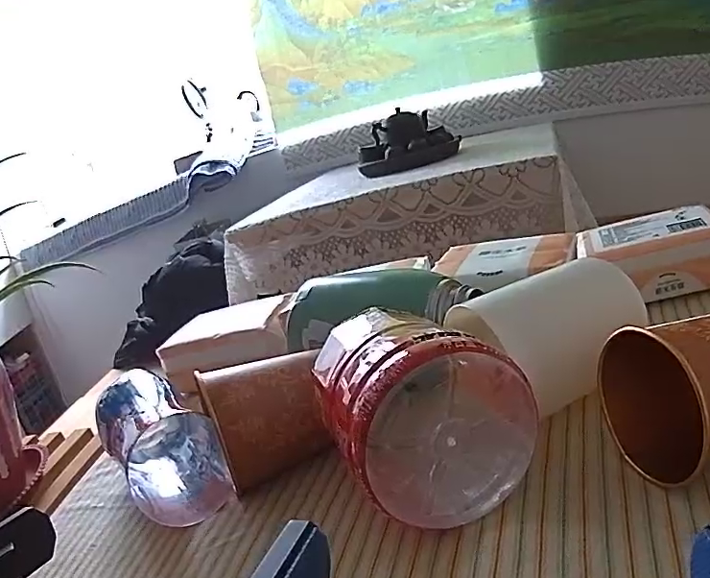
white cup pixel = (x=554, y=331)
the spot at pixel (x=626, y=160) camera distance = 5.2 feet.
